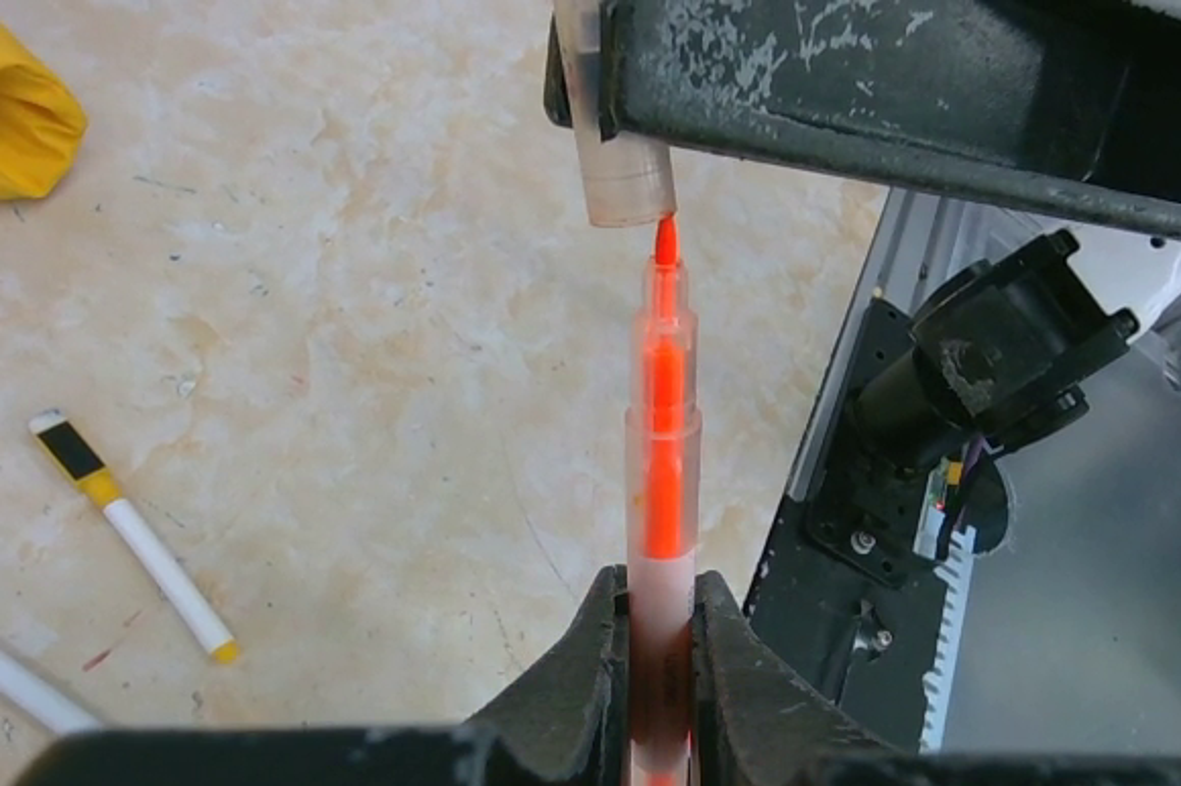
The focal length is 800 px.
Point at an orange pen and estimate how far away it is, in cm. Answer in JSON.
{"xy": [662, 422], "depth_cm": 9.7}
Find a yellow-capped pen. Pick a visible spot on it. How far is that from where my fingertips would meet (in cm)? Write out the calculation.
Where the fingertips would meet: at (667, 592), depth: about 14.9 cm
Yellow-capped pen: at (74, 457), depth: about 28.5 cm
Ahead = object depth - fingertip depth = 28.5 - 14.9 = 13.6 cm
Right of the fingertips: about -21.4 cm
Down from the fingertips: about -3.1 cm
Straight-line distance = sqrt(ahead^2 + right^2 + down^2) = sqrt(13.6^2 + (-21.4)^2 + (-3.1)^2) = 25.5 cm
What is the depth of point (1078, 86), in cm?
9.7
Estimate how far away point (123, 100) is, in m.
0.36
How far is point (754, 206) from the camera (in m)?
0.53
